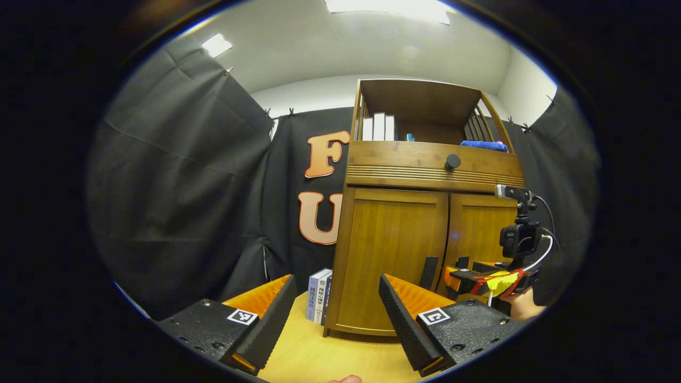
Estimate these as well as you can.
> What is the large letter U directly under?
The large U is under the letter F.
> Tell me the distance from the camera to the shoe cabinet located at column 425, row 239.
373 millimetres
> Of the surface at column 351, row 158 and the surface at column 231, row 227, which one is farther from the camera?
The surface at column 231, row 227
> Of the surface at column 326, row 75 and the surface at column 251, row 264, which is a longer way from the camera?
The surface at column 326, row 75
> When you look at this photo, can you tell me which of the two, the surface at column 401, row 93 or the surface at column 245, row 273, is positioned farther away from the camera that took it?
The surface at column 245, row 273
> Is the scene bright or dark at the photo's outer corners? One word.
Dark
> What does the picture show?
A fisheye view past two orange-and-black gripper jaws shows a wooden cabinet on a light wooden surface, with black cloth hung around it and another gripper-like device at the right.
